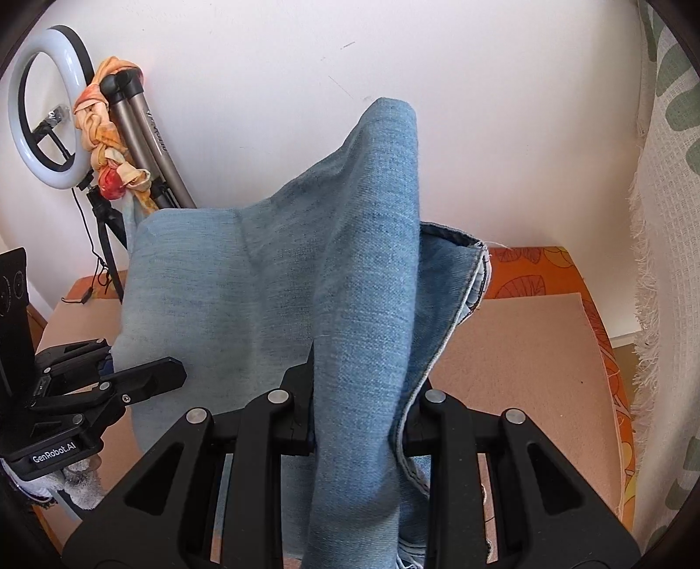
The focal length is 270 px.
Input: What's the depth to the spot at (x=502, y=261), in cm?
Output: 29.1 cm
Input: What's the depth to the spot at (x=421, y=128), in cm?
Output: 21.6 cm
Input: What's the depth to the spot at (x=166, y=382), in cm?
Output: 11.1 cm
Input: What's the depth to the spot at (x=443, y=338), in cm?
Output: 9.3 cm
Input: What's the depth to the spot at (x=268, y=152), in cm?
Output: 24.6 cm
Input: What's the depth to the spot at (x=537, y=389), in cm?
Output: 18.1 cm
